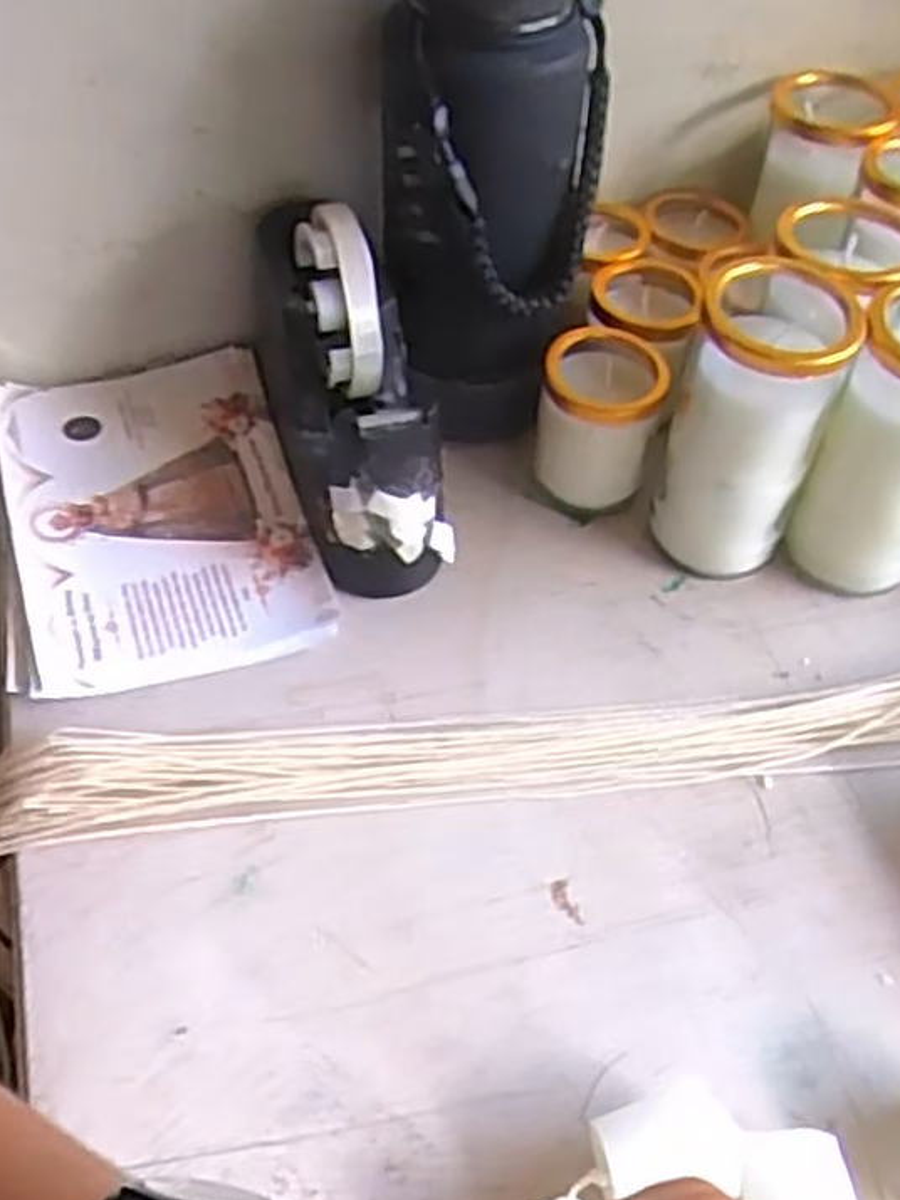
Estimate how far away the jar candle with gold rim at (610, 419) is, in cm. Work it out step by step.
Endpoints: (600, 325), (600, 513)
Actual size: about 9.6 cm
Size in pixels = 513 - 325 = 188 px
Focal length: about 1100 px
Distance from the camera = focal length * actual size / size in pixels = 1100 * 9.6 / 188 = 56.2 cm
